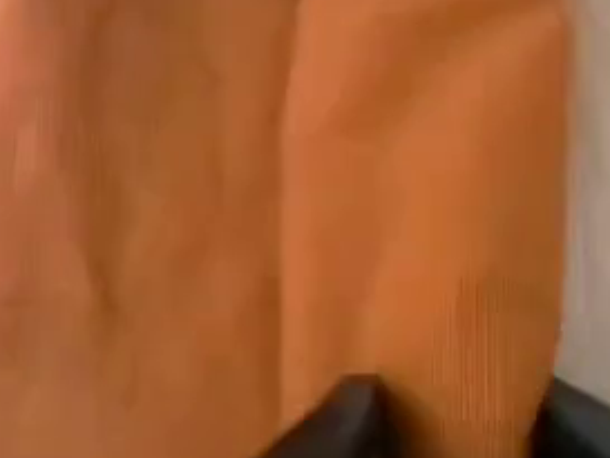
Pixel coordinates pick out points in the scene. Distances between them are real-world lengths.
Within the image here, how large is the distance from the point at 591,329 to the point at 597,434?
0.040 meters

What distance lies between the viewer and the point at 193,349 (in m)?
0.128

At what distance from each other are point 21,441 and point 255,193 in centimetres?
6.0

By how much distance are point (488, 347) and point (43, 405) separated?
8.0 cm

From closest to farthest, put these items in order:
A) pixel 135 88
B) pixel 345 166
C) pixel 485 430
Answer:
pixel 485 430
pixel 345 166
pixel 135 88

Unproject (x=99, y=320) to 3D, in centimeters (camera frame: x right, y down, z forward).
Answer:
(-3.6, 1.7, 13.2)

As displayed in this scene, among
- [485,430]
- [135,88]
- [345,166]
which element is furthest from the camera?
[135,88]

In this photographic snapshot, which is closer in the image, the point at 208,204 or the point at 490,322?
the point at 490,322

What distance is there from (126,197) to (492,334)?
0.074 meters

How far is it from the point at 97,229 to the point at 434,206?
6.3 cm

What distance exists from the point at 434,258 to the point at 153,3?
7.9 cm

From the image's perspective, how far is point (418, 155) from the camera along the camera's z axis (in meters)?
0.115

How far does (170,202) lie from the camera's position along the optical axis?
0.137m

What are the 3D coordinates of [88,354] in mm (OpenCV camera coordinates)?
(-38, 22, 131)

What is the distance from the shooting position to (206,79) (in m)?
0.142

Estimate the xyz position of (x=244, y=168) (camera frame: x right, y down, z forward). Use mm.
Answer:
(-11, -11, 136)

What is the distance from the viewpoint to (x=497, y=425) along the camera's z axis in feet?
0.309

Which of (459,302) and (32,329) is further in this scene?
(32,329)

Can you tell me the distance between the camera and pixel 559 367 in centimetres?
11.5

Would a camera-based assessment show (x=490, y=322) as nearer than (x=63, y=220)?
Yes

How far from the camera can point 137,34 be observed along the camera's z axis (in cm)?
14.6

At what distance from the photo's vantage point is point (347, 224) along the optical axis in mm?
119

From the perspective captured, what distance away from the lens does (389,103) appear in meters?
0.121
